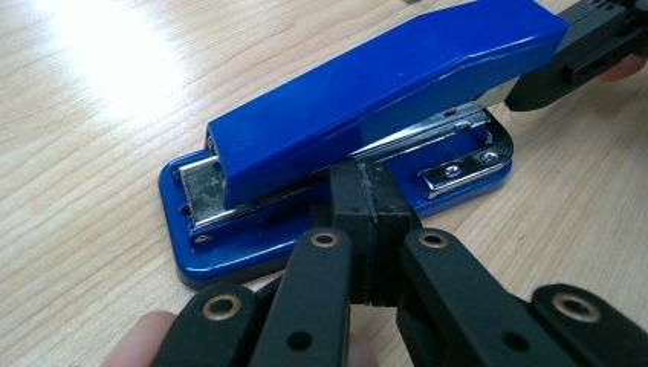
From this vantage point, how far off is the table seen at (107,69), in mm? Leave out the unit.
157
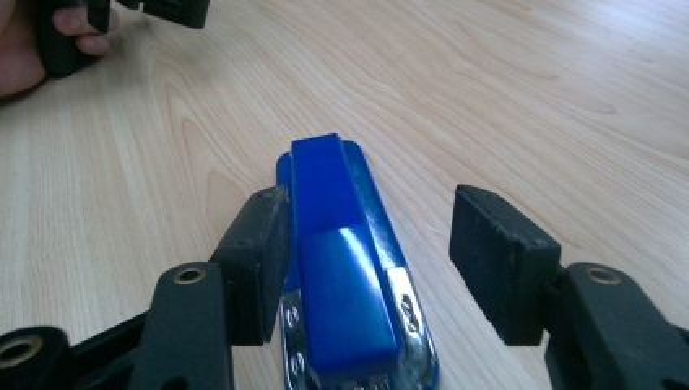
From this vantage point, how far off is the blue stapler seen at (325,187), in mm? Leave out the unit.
130
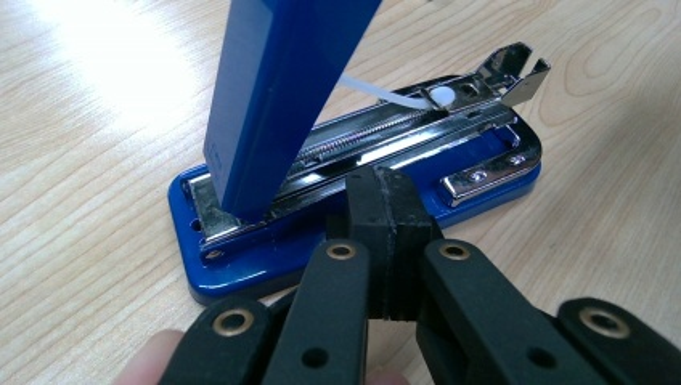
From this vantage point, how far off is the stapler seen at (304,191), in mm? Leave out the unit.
103
